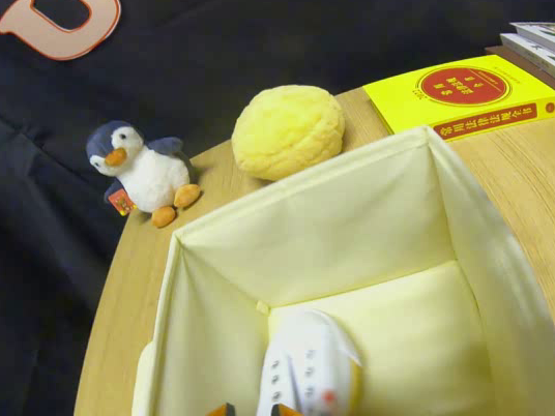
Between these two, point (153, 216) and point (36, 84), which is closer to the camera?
point (153, 216)

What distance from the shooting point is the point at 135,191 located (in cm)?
55.2

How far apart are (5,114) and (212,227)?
3.193 feet

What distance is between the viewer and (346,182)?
7.94 inches

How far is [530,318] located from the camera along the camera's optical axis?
0.095 m

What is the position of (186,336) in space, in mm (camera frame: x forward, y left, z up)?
(196, 58, -93)

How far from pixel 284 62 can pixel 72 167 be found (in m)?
0.662

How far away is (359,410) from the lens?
21.8cm

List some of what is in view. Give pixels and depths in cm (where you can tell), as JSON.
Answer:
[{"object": "yellow book", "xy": [466, 96], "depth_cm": 39.3}, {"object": "small penguin toy", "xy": [143, 170], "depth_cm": 53.8}, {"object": "white canvas shoe", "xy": [309, 367]}, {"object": "yellow round plush", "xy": [287, 129], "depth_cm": 41.5}, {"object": "cream fabric storage box", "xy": [513, 300]}]

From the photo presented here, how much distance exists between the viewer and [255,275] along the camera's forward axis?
27.7cm

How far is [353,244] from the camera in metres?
0.248

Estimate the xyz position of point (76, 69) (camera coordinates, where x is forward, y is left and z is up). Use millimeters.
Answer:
(671, 471, 424)

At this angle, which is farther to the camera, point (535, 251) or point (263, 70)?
point (263, 70)

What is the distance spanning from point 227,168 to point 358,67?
1.202 ft

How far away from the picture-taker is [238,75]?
687 millimetres

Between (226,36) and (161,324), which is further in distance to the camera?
(226,36)

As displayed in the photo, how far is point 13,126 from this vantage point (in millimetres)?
755

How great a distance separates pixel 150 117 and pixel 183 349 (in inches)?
29.46
